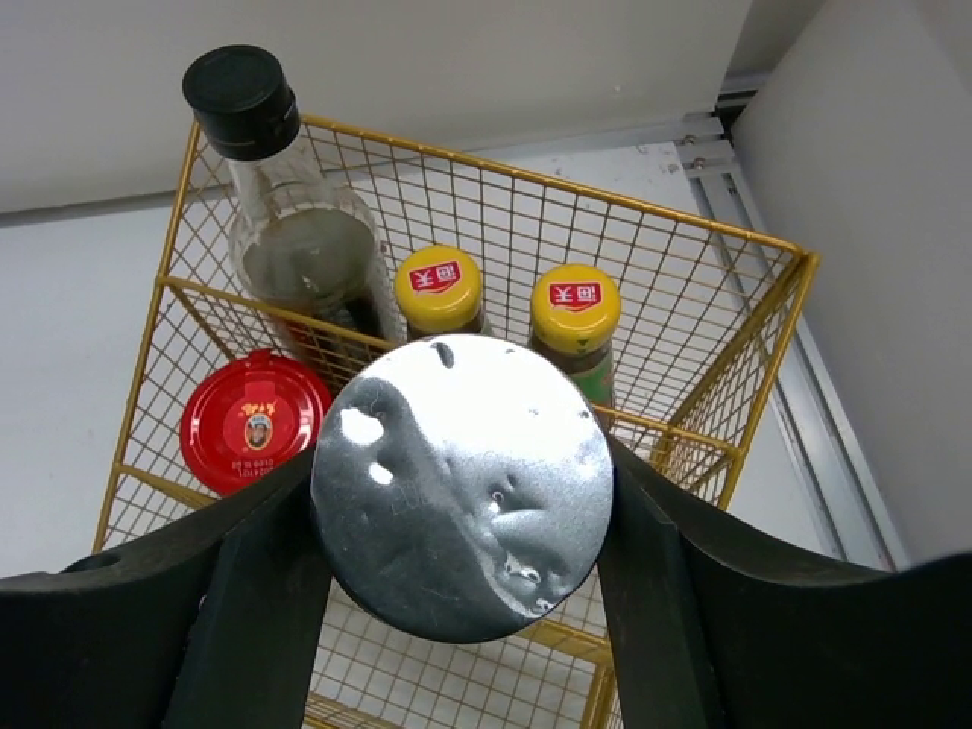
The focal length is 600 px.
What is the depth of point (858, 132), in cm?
43.4
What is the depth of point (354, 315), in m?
0.27
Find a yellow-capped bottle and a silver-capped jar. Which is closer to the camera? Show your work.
Yellow-capped bottle: at (574, 302), depth ≈ 21.7 cm
Silver-capped jar: at (460, 486), depth ≈ 10.9 cm
Depths: 10.9 < 21.7
Closer to the camera: silver-capped jar
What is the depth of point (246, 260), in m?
0.24
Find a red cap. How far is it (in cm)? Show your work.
Pixel: (254, 413)
Edges: (186, 459), (313, 374)
Apparent size = √((313 - 186)² + (459 - 374)²) = 153 px
Actual size ≈ 6.3 cm
Depth = focal length × actual size / apparent size = 600 × 6.3 / 153 = 24.7 cm
